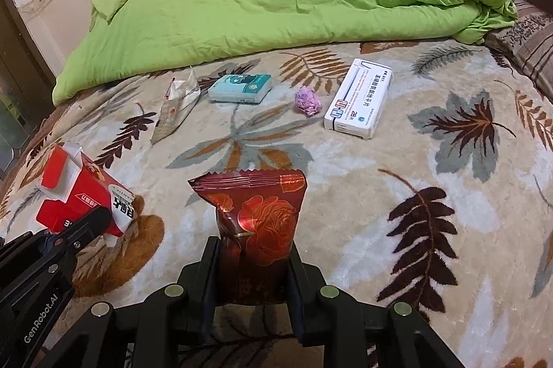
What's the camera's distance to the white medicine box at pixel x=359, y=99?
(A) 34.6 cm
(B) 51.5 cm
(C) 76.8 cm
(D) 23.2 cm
(D)
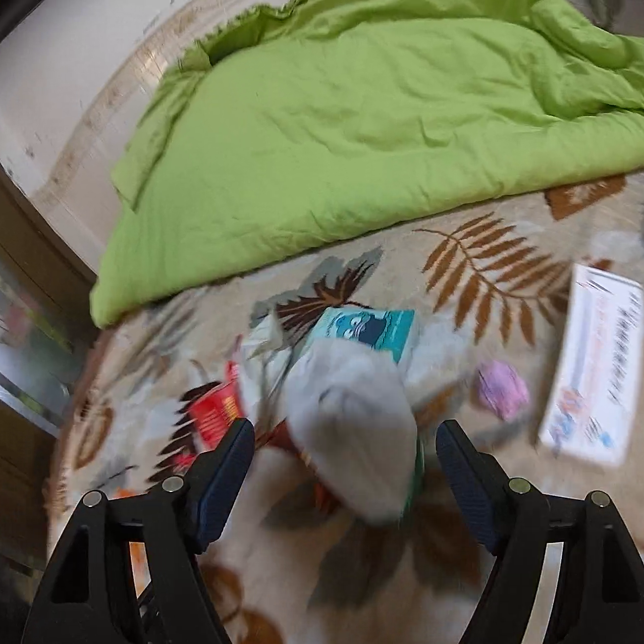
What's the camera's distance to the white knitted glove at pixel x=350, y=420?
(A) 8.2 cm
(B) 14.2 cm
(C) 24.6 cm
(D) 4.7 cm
(B)
